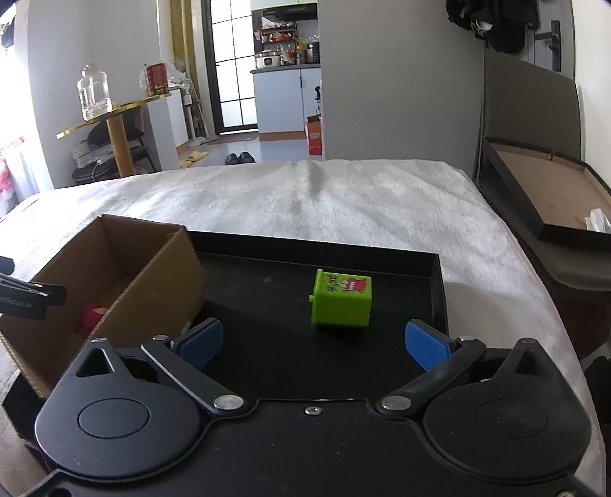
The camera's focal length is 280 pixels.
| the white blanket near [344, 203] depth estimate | 45.6 cm |
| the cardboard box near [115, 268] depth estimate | 28.7 cm |
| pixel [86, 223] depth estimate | 49.2 cm |
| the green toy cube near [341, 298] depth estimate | 21.8 cm |
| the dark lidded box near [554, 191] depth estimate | 43.1 cm |
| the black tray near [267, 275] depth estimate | 30.8 cm |
